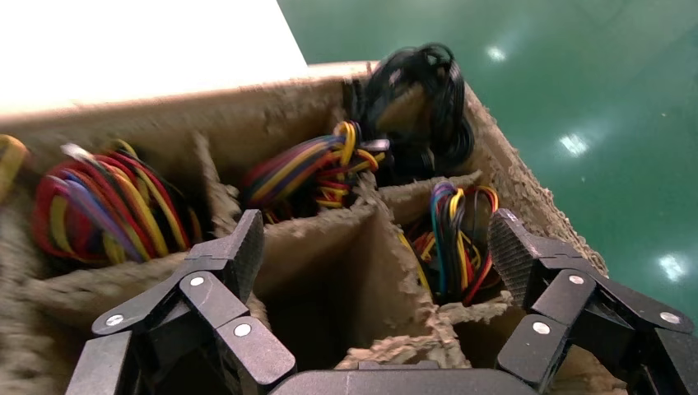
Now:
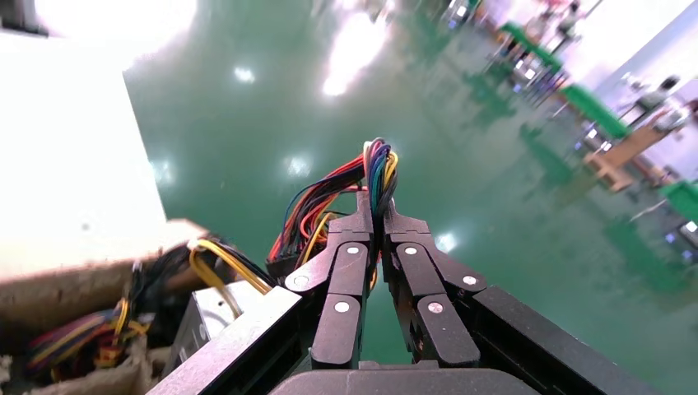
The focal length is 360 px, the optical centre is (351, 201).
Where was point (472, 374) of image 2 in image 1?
on the gripper
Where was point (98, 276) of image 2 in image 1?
[305, 97]
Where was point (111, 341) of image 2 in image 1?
[335, 175]
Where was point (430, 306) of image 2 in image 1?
on the gripper
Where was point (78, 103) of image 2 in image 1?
out of view
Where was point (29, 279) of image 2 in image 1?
[234, 93]
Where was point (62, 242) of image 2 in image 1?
[251, 66]
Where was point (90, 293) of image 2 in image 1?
[297, 120]
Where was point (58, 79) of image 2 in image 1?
out of view
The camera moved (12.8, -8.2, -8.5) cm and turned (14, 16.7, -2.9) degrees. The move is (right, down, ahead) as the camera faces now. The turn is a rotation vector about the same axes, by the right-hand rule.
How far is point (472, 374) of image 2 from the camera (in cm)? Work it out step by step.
Match in image 1: it moves with the camera, so can't triangulate
Estimated depth ≈ 6.8 cm
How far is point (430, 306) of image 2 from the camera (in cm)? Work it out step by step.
Match in image 1: it moves with the camera, so can't triangulate
Estimated depth ≈ 9.1 cm
